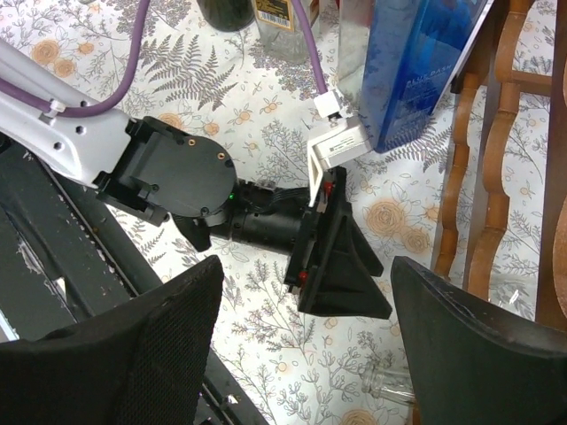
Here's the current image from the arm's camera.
Question: Okay, the spot at pixel 134,190 versus the spot at pixel 216,355: which one's closer to the camera?
Answer: the spot at pixel 134,190

Question: how far the spot at pixel 382,193 from the spot at pixel 283,152
Answer: roughly 12.6 cm

Question: What's the distance from my viewpoint to the spot at pixel 348,355?
Answer: roughly 39.1 cm

Question: Would you say the spot at pixel 283,152 is behind the spot at pixel 2,382, depth-wise, from the camera's view? True or false?
Answer: true

